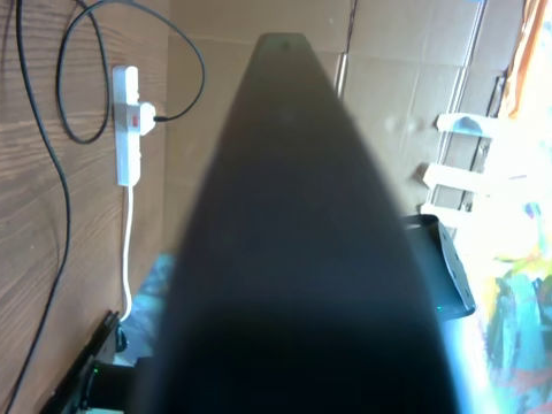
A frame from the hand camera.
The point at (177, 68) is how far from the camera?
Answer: The camera is 951 mm from the point at (177, 68).
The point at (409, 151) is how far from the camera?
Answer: Its depth is about 1037 mm.
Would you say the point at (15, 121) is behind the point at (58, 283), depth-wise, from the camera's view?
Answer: no
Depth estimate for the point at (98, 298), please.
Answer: Its depth is about 616 mm.
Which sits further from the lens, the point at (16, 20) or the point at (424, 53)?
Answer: That would be the point at (424, 53).
